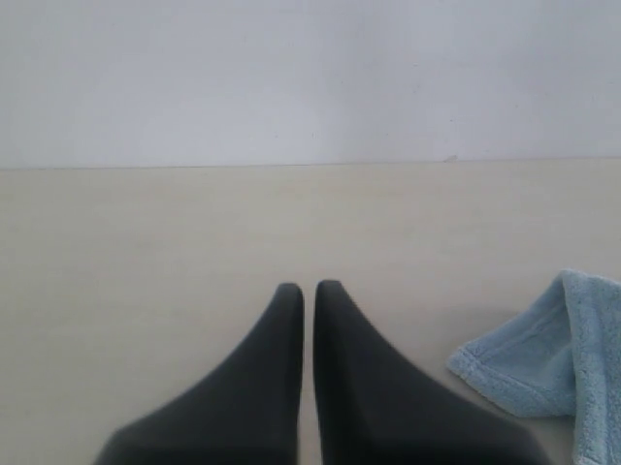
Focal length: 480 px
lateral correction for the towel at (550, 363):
right
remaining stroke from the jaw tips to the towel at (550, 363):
21 cm
